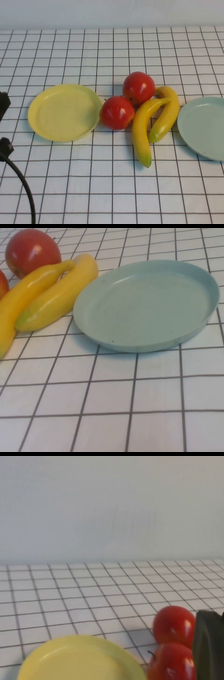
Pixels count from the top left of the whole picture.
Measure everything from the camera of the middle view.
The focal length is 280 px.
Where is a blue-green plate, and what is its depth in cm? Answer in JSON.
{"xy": [144, 302], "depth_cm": 38.2}
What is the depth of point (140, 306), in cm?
37.6
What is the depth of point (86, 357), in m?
0.322
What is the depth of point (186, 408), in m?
0.258
